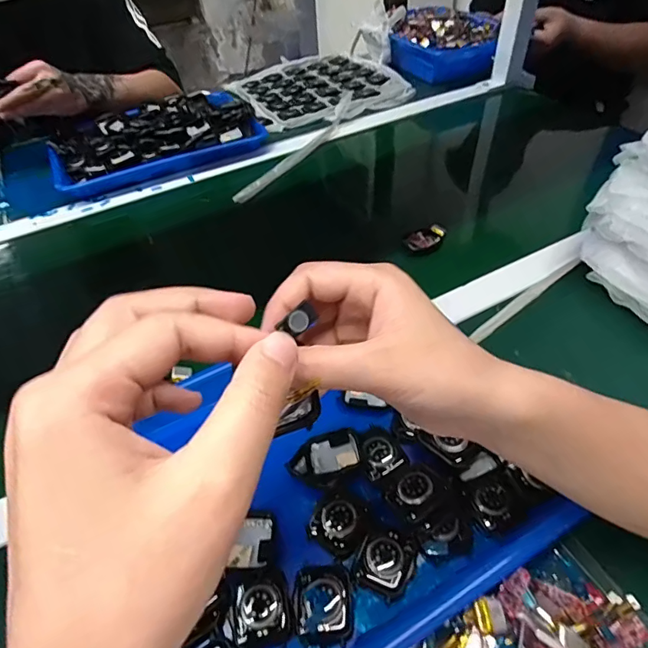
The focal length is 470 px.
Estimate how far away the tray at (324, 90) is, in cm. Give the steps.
Endpoints: (224, 87), (414, 94)
Real span ~ 36.9 cm
Apparent span = sqrt((414 - 224)**2 + (94 - 87)**2) = 190 px
Distance from the camera = focal length * real span / apparent span = 470 * 36.9 / 190 = 91.3 cm
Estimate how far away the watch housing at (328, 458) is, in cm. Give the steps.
Endpoints: (291, 474), (358, 440)
Real span ~ 5.7 cm
Apparent span = sqrt((358 - 291)**2 + (474 - 440)**2) = 75 px
Distance from the camera = focal length * real span / apparent span = 470 * 5.7 / 75 = 35.7 cm
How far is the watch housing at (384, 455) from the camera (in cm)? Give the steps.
Endpoints: (365, 432), (391, 473)
Real span ~ 3.7 cm
Apparent span = sqrt((391 - 365)**2 + (473 - 432)**2) = 49 px
Distance from the camera = focal length * real span / apparent span = 470 * 3.7 / 49 = 35.5 cm
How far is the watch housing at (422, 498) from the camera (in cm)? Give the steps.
Endpoints: (395, 512), (447, 479)
Real span ~ 4.4 cm
Apparent span = sqrt((447 - 395)**2 + (512 - 479)**2) = 62 px
Distance from the camera = focal length * real span / apparent span = 470 * 4.4 / 62 = 33.4 cm
